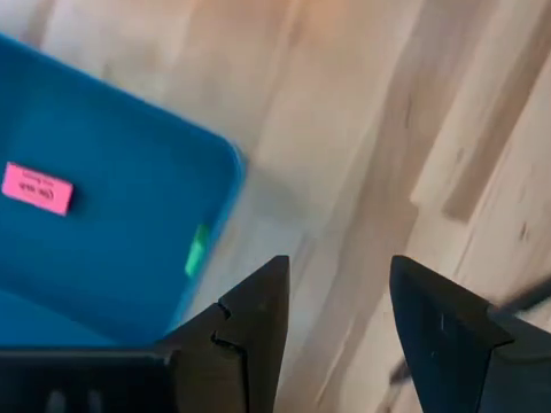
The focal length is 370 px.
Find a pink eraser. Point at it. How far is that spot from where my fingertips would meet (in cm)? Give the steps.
Where the fingertips would meet: at (347, 275), depth ≈ 11.0 cm
Pink eraser: at (30, 187), depth ≈ 25.0 cm
Ahead = object depth - fingertip depth = 25.0 - 11.0 = 14.0 cm
Right of the fingertips ≈ -20.2 cm
Down from the fingertips ≈ -3.4 cm
Distance = √(ahead² + right² + down²) = √(14.0² + (-20.2)² + (-3.4)²) = 24.8 cm
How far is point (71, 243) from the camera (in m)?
0.264
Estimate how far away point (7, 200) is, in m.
0.261
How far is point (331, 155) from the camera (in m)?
0.250
